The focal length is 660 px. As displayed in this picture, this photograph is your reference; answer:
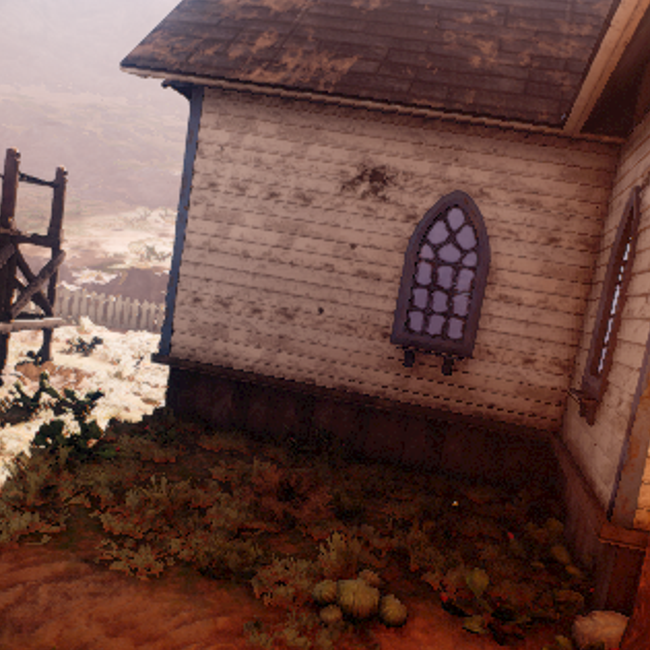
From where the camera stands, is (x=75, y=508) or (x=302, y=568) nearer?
(x=302, y=568)

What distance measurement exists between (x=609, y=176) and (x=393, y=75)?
10.6 feet

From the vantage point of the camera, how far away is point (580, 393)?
23.2 ft

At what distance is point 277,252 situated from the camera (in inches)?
387

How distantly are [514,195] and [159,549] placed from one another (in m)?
6.41

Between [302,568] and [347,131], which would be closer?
[302,568]

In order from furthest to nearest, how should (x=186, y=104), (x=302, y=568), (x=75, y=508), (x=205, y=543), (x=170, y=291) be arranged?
(x=186, y=104)
(x=170, y=291)
(x=75, y=508)
(x=205, y=543)
(x=302, y=568)

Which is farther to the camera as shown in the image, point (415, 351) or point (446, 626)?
point (415, 351)

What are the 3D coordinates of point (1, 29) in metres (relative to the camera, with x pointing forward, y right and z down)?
(65.47, -28.83, -26.29)

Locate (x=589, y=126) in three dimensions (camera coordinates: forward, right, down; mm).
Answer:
(8281, 3357, -2469)

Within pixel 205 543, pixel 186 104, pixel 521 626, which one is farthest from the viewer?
pixel 186 104

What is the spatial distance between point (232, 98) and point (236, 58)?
0.52 m

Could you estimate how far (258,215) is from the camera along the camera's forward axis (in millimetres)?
9894

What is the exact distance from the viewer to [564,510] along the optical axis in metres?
7.77

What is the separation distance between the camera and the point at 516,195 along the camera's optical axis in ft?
29.6

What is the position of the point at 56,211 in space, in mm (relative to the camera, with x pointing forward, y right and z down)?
(12065, -4534, -1885)

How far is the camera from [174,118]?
60.1 m

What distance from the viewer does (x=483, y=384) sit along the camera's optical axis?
9.15 metres

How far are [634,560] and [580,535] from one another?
1559 millimetres

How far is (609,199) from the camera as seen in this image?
8.57m

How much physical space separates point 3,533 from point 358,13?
29.2 ft

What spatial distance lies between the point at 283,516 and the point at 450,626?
2.23 meters

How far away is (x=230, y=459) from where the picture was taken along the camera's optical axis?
8743mm
